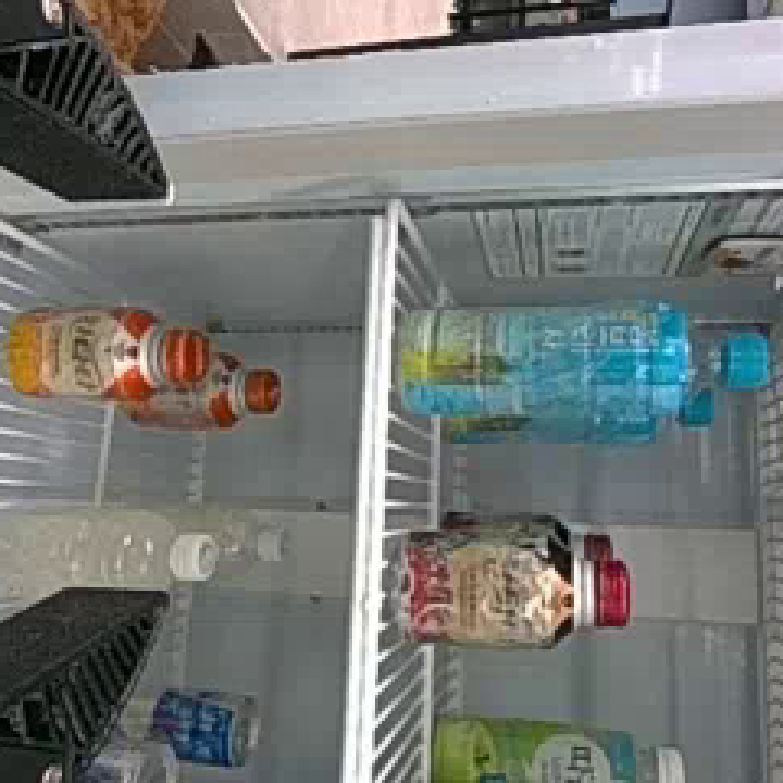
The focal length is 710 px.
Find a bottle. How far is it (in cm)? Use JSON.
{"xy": [86, 350], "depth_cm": 46.5}
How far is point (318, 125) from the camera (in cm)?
36.3
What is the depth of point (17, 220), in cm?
48.9
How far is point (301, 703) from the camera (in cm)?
70.2
